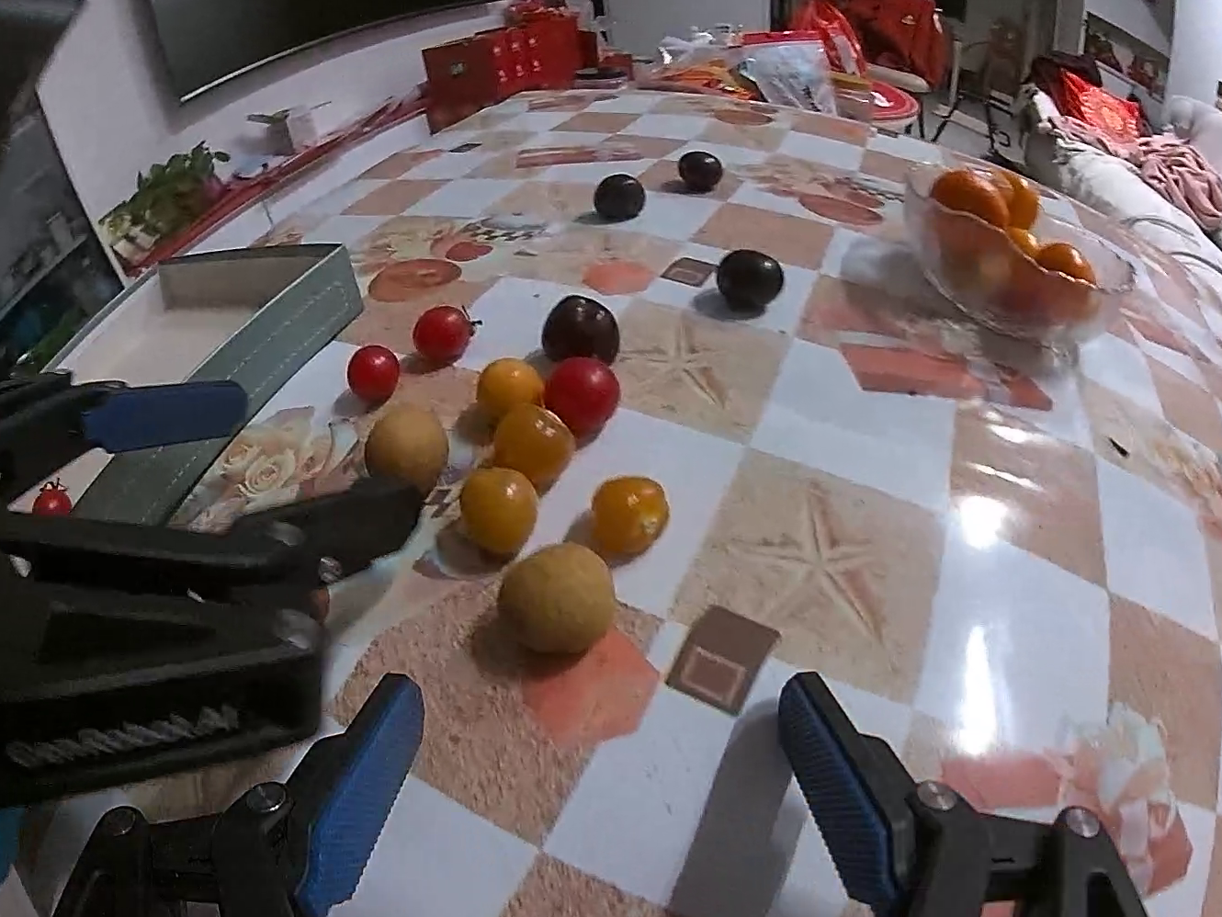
Prompt: quick one: in the image, would the red tomato @ (584, 390) go down or up to get to the tan fruit @ (559, 603)?
Response: down

Prompt: Is the width of the tan fruit @ (559, 603) greater than 2in?
Response: No.

